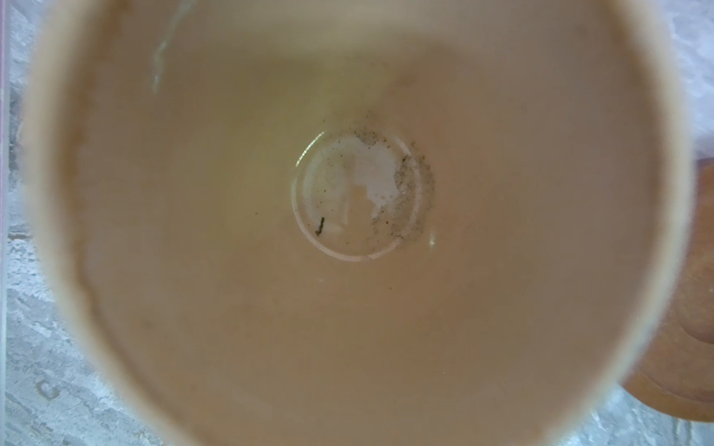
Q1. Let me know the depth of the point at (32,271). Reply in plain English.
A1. 5.8 in from the camera.

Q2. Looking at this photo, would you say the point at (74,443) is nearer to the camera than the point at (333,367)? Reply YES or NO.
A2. NO

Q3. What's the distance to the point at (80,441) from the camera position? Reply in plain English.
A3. The camera is 6.5 in from the point at (80,441).

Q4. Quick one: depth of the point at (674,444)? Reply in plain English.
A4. Roughly 5.7 in.

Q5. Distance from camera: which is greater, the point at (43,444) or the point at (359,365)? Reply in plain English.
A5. It would be the point at (43,444).

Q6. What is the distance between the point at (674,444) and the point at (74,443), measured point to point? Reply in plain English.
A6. Estimated: 13.1 in.

